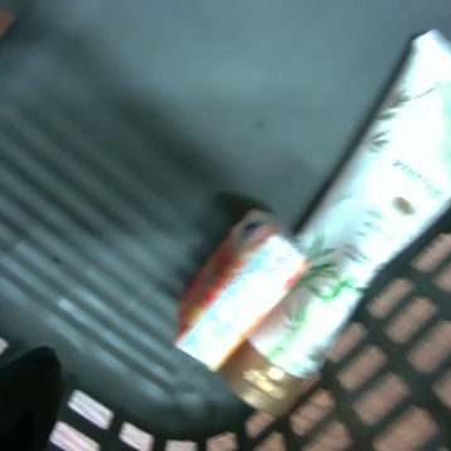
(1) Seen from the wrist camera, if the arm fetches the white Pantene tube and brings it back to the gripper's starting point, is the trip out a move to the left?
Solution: No
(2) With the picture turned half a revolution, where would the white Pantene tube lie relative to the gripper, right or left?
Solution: Left
